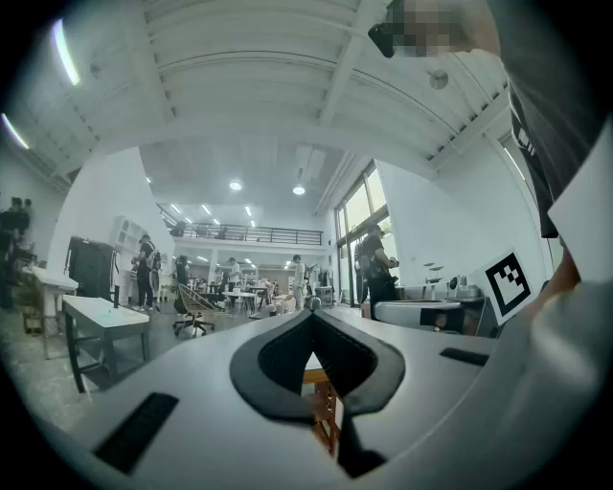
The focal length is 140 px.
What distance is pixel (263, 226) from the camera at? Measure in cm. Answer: Its depth is about 680.7 centimetres.
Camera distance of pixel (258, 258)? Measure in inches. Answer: It's about 249.0 inches away.
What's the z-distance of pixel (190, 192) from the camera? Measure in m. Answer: I'd say 6.089 metres.
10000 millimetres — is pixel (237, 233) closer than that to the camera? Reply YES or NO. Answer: YES
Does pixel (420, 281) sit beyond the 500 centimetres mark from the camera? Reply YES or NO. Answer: NO
